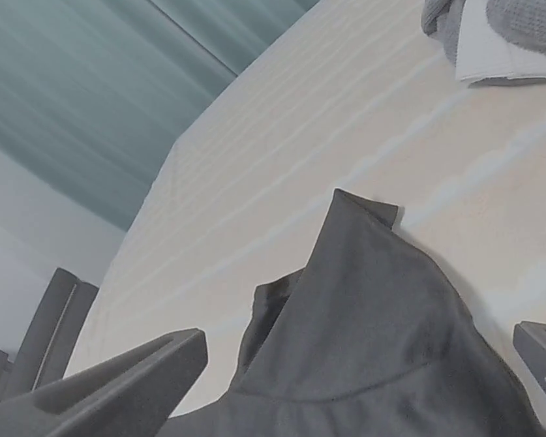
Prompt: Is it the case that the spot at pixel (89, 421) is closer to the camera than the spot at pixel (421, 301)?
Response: yes

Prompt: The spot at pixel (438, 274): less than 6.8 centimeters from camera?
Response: no

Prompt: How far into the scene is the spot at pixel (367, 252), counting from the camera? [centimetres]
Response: 19.0

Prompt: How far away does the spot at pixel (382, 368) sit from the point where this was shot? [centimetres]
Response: 15.7

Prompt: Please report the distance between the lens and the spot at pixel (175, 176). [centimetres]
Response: 99.6

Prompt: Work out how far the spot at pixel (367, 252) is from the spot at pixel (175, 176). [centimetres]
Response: 88.6

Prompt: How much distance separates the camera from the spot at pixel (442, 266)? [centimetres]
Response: 16.7

